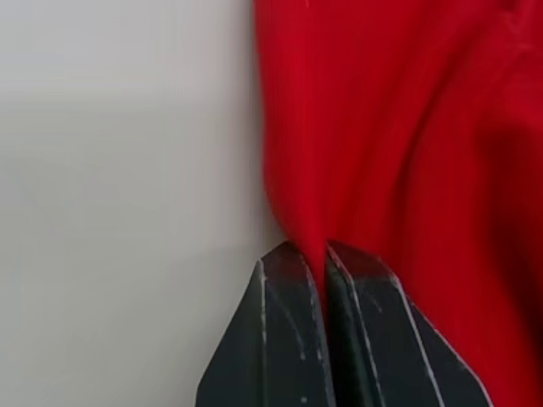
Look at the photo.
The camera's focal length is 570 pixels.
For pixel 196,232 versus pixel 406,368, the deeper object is pixel 196,232.
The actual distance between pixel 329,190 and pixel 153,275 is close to 3.4 cm.
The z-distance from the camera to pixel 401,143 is 10.7 cm.
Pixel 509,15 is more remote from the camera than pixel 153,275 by 2.9 cm.
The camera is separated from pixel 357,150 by 10.5 cm.
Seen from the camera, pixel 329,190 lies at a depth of 10.1 cm.
